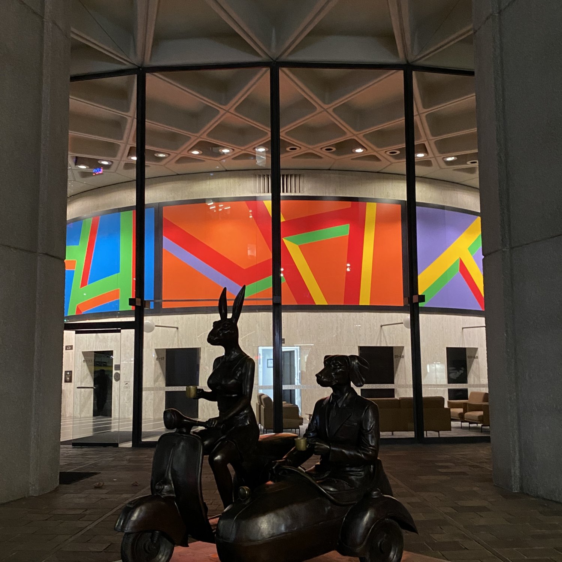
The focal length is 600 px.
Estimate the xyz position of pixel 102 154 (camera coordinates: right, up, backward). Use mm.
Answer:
(-3103, 2209, -10492)

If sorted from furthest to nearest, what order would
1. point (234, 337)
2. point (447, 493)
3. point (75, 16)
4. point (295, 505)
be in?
point (75, 16)
point (447, 493)
point (234, 337)
point (295, 505)

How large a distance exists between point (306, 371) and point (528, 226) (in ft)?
15.0

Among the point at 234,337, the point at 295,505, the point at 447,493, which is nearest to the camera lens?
the point at 295,505

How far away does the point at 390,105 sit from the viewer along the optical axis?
1016cm

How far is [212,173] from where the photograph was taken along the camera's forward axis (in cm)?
1016

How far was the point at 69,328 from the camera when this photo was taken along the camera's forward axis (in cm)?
1003

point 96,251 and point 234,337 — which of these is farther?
point 96,251

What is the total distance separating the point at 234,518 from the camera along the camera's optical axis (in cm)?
314

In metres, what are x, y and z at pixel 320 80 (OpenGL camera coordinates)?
(0.66, 3.33, -10.00)

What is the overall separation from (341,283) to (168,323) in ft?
9.38

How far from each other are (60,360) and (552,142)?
5.37 metres

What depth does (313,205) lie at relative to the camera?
10016mm

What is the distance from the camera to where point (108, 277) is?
33.2 ft

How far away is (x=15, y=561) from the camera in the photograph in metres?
3.79

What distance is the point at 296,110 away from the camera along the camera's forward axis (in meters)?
10.1

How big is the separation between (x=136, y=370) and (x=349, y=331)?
11.3 ft

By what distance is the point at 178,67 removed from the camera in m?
9.85

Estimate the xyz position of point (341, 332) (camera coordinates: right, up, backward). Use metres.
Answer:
(0.96, -0.83, -9.59)

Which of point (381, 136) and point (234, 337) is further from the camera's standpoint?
point (381, 136)

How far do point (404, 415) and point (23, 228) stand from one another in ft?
20.8

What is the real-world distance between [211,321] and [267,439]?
18.1 feet

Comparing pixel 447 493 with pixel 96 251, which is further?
pixel 96 251
